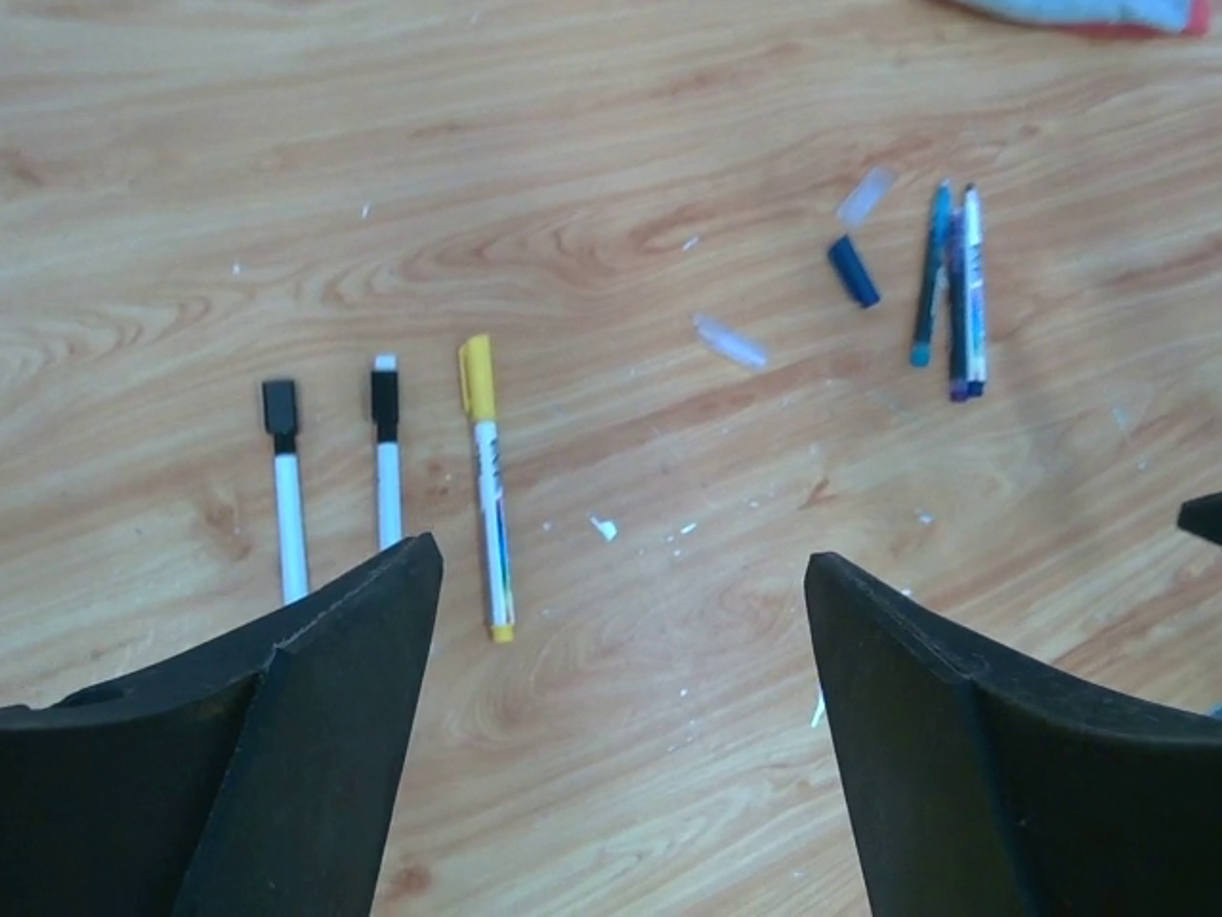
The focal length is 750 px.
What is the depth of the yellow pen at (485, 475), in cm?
34.3
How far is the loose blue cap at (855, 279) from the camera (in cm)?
41.7
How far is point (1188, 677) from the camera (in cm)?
43.3
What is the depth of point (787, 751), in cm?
36.4
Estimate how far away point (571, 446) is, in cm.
36.3
